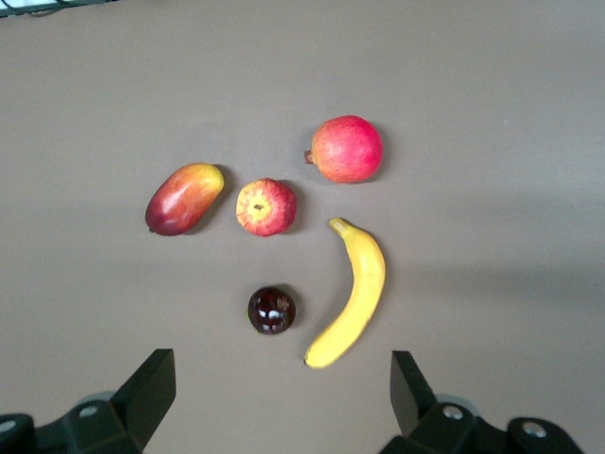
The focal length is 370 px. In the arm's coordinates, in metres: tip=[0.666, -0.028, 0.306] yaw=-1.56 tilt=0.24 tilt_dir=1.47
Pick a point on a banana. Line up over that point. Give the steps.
Banana: pixel (354, 293)
Going straight down, the gripper lands at: (351, 269)
Offset right in the picture ≈ 0.004 m
Offset up in the picture ≈ -0.029 m
Picture right, in the arm's axes = (cos(yaw), sin(yaw)) = (cos(-1.56), sin(-1.56)) = (0.011, -1.000)
Picture up, in the arm's axes = (-sin(yaw), cos(yaw)) = (1.000, 0.011)
Move = offset right · picture right + offset up · picture up = 0.004 · (0.011, -1.000) + (-0.029) · (1.000, 0.011) = (-0.029, -0.004) m
Target = tip + move = (0.666, -0.028) + (-0.029, -0.004) = (0.637, -0.032) m
Distance to move = √((-0.029)² + (-0.004)²) = 0.029 m
Lined up before moving (within 0.02 m)? 0.029 ≥ 0.02, so no
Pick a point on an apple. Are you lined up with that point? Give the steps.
Apple: pixel (266, 206)
Going straight down, the gripper lands at: (351, 269)
Offset right in the picture ≈ -0.090 m
Offset up in the picture ≈ 0.075 m
Picture right, in the arm's axes = (cos(yaw), sin(yaw)) = (cos(-1.56), sin(-1.56)) = (0.011, -1.000)
Picture up, in the arm's axes = (-sin(yaw), cos(yaw)) = (1.000, 0.011)
Move = offset right · picture right + offset up · picture up = -0.090 · (0.011, -1.000) + 0.075 · (1.000, 0.011) = (0.074, 0.091) m
Target = tip + move = (0.666, -0.028) + (0.074, 0.091) = (0.740, 0.063) m
Distance to move = √(0.074² + 0.091²) = 0.117 m
Lined up (within 0.02 m)? 0.117 ≥ 0.02, so no
